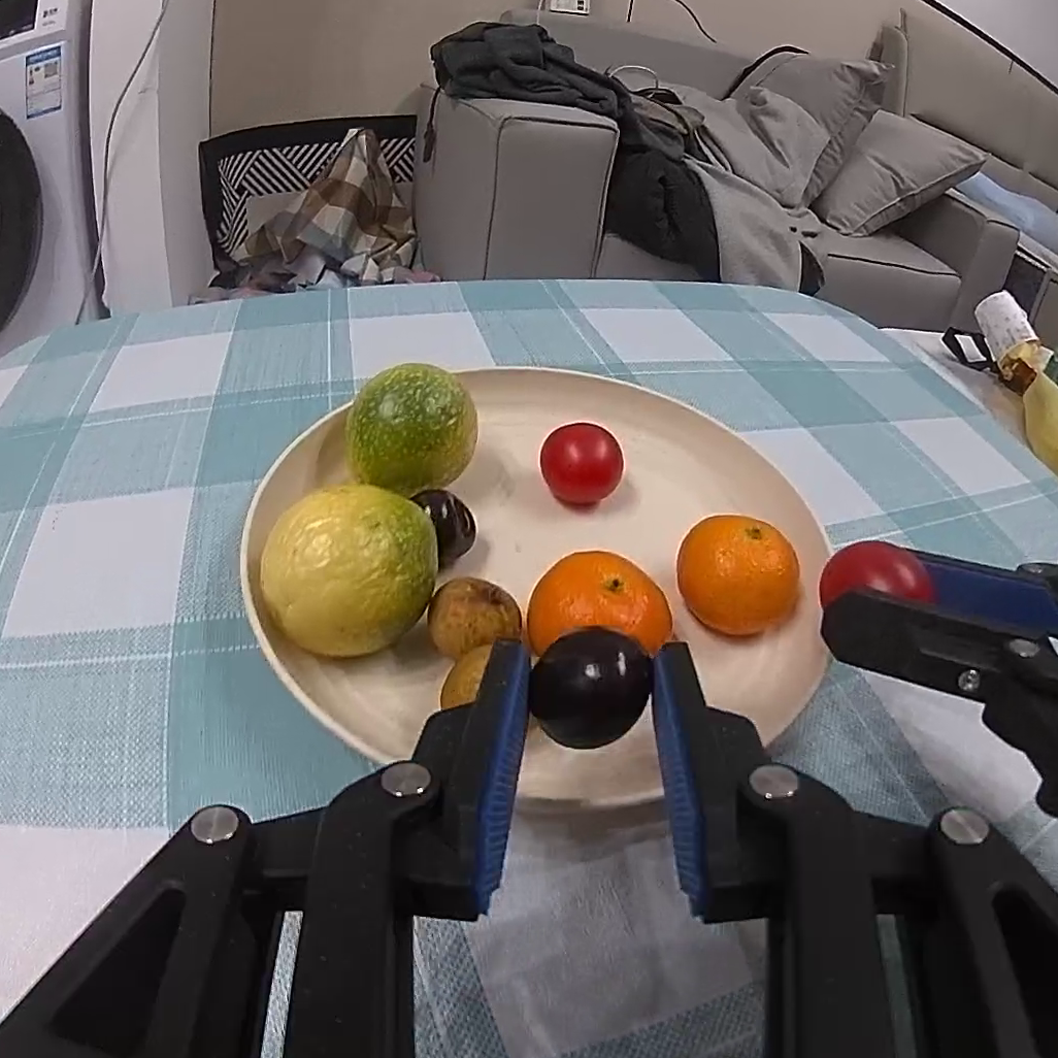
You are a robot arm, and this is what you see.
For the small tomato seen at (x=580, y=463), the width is 3.0 centimeters.
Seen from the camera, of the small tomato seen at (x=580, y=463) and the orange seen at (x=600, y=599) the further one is the small tomato.
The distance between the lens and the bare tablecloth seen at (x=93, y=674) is 14.6 centimeters.
